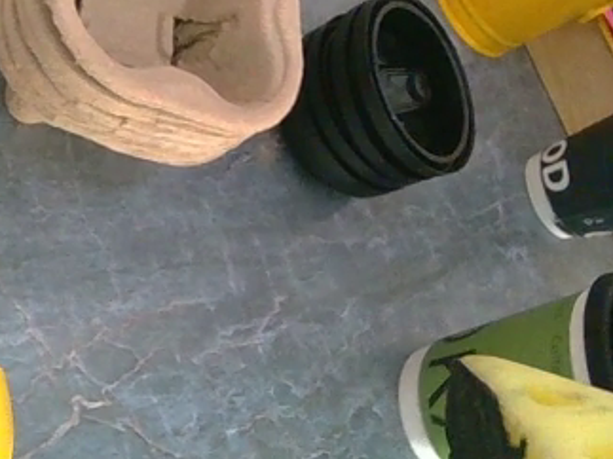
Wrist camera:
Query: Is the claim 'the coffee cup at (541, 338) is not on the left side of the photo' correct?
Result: Yes.
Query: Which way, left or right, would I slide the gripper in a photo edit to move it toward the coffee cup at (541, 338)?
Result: Right.
